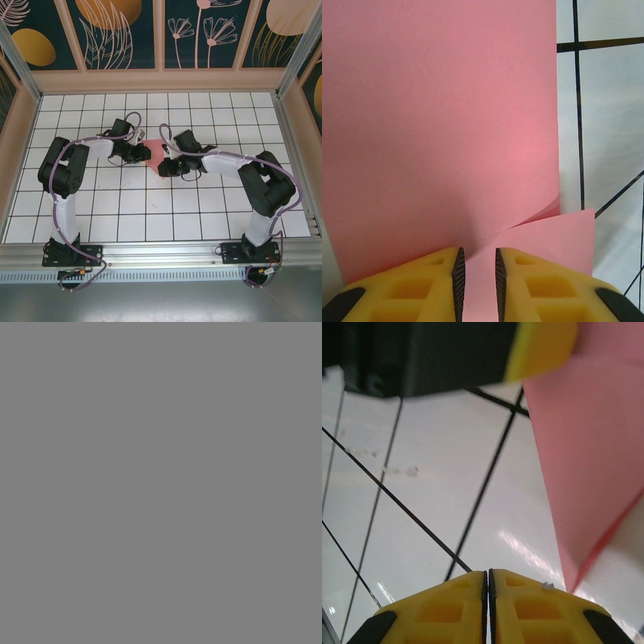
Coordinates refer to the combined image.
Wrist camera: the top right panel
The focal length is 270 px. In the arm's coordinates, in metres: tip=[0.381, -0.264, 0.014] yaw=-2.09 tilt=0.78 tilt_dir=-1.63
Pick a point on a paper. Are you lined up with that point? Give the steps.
Paper: at (430, 133)
Going straight down, the gripper lands at: (468, 253)
Error right in the image: about -0.016 m
Error up in the image: about 0.045 m
Image right, in the arm's axes = (cos(yaw), sin(yaw)) = (cos(-2.09), sin(-2.09)) = (-0.496, -0.868)
Image up, in the arm's axes = (-sin(yaw), cos(yaw)) = (0.868, -0.496)
Move = error right * image right + error up * image up = -0.016 * (-0.496, -0.868) + 0.045 * (0.868, -0.496) = (0.047, -0.008) m
New position = tip + move = (0.381, -0.264) + (0.047, -0.008) = (0.428, -0.272) m
Length of the move = sqrt(0.047^2 + (-0.008)^2) = 0.048 m
Lined up (within 0.02 m)? 0.048 >= 0.02, so no
